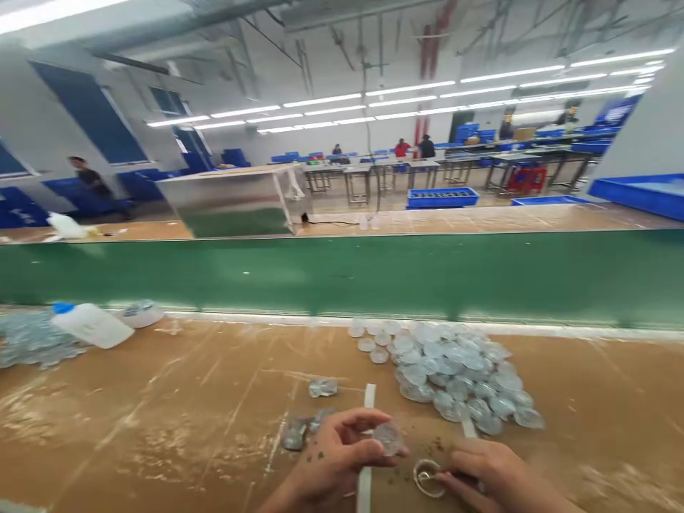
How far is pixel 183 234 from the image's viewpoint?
1.477 metres

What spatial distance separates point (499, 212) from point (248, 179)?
1.274 metres

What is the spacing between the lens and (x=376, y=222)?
43.51 inches

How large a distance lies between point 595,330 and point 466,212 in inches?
36.08

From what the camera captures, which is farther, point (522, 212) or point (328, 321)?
point (522, 212)

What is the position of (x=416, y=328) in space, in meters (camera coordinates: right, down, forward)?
(0.169, 0.217, 0.501)

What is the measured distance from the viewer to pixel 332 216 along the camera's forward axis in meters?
1.287

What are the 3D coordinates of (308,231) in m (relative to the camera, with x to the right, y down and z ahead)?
(-0.174, -0.175, 1.190)

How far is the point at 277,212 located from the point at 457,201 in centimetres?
179.4

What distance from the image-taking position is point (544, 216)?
1.089 metres

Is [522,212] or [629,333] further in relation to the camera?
[522,212]

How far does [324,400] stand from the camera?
15.66 inches

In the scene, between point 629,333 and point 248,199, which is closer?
point 629,333

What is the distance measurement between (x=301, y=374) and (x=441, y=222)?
1.042 m

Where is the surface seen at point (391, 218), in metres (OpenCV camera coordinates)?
(0.263, -0.260, 1.158)

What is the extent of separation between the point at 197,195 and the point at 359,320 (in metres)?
1.094

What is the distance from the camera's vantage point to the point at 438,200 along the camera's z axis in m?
2.077

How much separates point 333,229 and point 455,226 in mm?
603

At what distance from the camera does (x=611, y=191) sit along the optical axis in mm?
1157

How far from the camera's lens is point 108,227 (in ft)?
5.321

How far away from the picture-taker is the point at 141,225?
1632 mm
